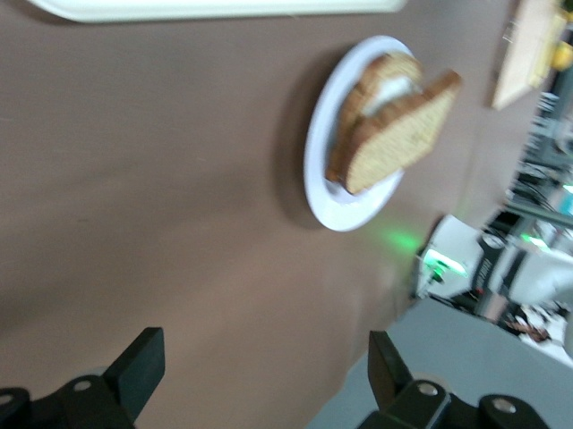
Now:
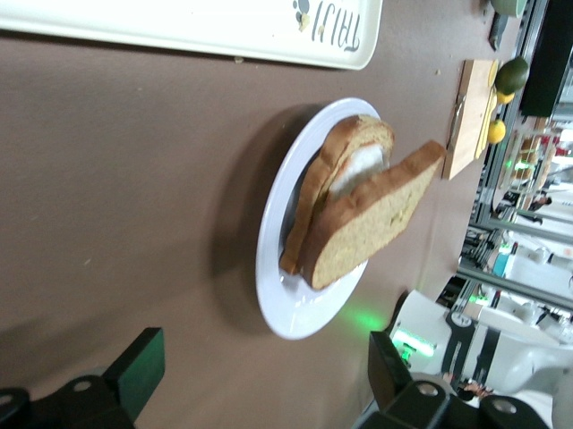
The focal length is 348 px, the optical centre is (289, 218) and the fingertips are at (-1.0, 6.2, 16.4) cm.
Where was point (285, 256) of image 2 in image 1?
[329, 168]
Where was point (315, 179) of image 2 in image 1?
[349, 104]
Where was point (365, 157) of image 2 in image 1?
[391, 86]
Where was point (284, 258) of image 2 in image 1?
[329, 170]
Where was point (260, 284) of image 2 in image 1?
[307, 184]
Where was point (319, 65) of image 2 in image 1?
[358, 13]
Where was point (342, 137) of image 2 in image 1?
[370, 69]
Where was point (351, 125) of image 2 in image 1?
[378, 60]
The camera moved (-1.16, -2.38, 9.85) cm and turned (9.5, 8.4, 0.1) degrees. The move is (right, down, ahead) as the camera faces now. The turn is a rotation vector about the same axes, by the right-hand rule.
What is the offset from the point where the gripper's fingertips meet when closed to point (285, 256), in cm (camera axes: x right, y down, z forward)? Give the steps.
Same point in image 1: (329, 168)
Lens distortion: small
Corrected for the turn = (329, 168) rotated by (-9.5, -8.4, -0.1) degrees = (278, 226)
Disparity in y = 226 - 256 = -30 px
Pixels from centre = 226 - 218 = 8 px
Depth = (focal length * move down - pixels from centre * move ahead) / disparity = (348 * (-2.38) - 8 * 9.85) / (-30) = (-828.24 - 78.8) / (-30) = -907.04 / (-30) = 30.2 cm
Right of the camera = (x - centre x) * depth / focal length = (285 - 289) * 30.2 / 348 = -0.3 cm
Down from the camera = (y - centre y) * depth / focal length = (256 - 218) * 30.2 / 348 = 3.3 cm
Offset = (right, down, depth) - fingertips = (-0.3, 3.3, 30.2) - (-1.0, 6.2, 16.4) = (0.7, -2.9, 13.8) cm
Is that point where the fingertips would close? no
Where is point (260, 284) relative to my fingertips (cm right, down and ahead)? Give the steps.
Same point in image 1: (307, 184)
Lens distortion: small
Corrected for the turn = (307, 184) rotated by (-9.5, -8.4, -0.1) degrees = (256, 242)
Disparity in y = 242 - 284 = -42 px
Pixels from centre = 242 - 218 = 24 px
Depth = (focal length * move down - pixels from centre * move ahead) / disparity = (348 * (-2.38) - 24 * 9.85) / (-42) = (-828.24 - 236.4) / (-42) = -1064.64 / (-42) = 25.3 cm
Right of the camera = (x - centre x) * depth / focal length = (260 - 289) * 25.3 / 348 = -2.1 cm
Down from the camera = (y - centre y) * depth / focal length = (284 - 218) * 25.3 / 348 = 4.8 cm
Offset = (right, down, depth) - fingertips = (-2.1, 4.8, 25.3) - (-1.0, 6.2, 16.4) = (-1.1, -1.4, 8.9) cm
Is that point where the fingertips would close? no
